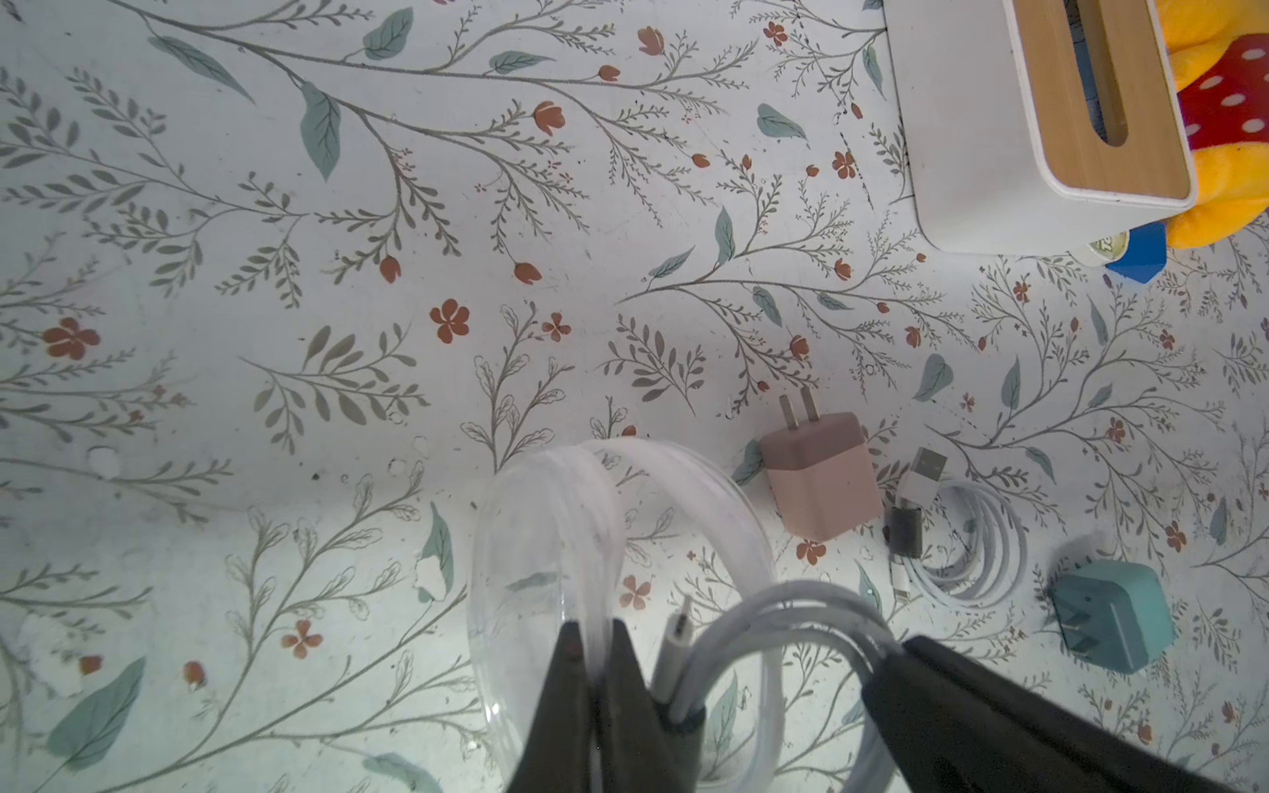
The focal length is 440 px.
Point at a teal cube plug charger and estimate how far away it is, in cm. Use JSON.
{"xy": [1112, 621], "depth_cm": 22.6}
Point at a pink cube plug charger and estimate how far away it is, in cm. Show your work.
Location: (821, 480)
Edge pixels: (768, 480), (867, 447)
Apparent size = √((867 − 768)² + (480 − 447)²) = 104 px
Physical size ≈ 4.5 cm
Depth = focal length × physical size ÷ apparent size = 440 × 4.5 ÷ 104 = 19.0 cm
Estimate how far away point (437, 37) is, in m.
0.197
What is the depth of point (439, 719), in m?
0.164
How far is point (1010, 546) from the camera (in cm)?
23.7
